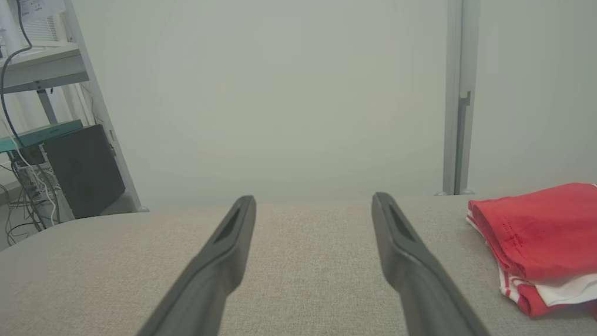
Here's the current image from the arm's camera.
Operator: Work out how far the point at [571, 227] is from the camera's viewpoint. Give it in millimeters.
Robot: 271 mm from the camera.
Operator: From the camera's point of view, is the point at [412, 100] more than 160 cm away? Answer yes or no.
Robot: no
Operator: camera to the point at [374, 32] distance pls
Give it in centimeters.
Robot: Looks like 70.3 cm.
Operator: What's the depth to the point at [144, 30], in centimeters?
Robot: 80.4 cm or so.
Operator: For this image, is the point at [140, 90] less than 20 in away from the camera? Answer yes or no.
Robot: no
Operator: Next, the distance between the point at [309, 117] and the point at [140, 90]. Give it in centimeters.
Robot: It's about 50.3 cm.
